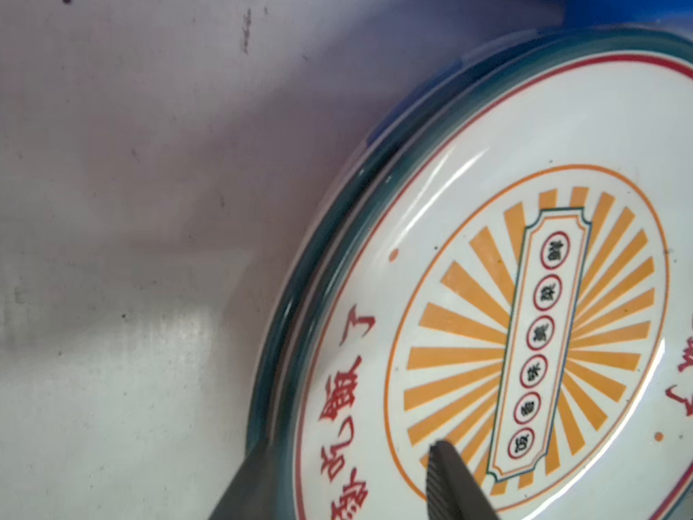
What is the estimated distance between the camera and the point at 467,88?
0.341ft

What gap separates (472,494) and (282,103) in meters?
0.094

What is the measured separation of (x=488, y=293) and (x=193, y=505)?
0.372 ft

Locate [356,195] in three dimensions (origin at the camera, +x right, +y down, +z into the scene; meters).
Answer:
(0.002, -0.014, 0.103)

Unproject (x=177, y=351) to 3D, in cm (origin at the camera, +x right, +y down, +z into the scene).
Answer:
(-4.8, 2.4, 13.5)

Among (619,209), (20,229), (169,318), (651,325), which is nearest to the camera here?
(20,229)

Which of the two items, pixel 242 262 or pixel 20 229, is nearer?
pixel 20 229

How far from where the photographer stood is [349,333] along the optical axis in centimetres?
11.9

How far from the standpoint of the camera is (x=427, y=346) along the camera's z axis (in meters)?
0.142

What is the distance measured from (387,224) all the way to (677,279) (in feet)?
0.454

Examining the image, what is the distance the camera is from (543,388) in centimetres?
17.3

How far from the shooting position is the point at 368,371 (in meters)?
0.133

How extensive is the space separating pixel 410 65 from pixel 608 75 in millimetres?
53

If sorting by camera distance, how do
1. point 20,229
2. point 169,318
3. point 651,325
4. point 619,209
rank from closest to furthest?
point 20,229
point 169,318
point 619,209
point 651,325

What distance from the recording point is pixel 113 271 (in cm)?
12.0

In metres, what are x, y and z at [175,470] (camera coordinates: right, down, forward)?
(-0.052, 0.059, 0.148)

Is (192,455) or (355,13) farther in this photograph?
(192,455)

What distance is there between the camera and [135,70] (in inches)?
4.14

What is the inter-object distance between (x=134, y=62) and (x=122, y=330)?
65 mm

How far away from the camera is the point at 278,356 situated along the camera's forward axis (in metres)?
0.108

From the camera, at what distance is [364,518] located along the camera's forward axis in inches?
5.82

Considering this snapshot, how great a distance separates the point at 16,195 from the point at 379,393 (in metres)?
0.105

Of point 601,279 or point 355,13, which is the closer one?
point 355,13
